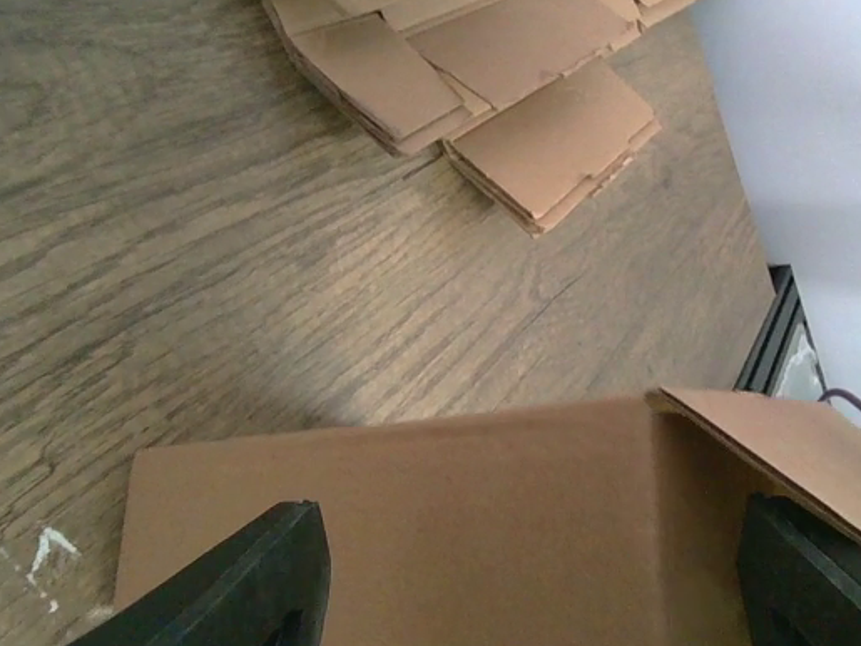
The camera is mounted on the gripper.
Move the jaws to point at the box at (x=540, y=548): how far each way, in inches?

Move the gripper 0.0in to the right and 0.2in down.

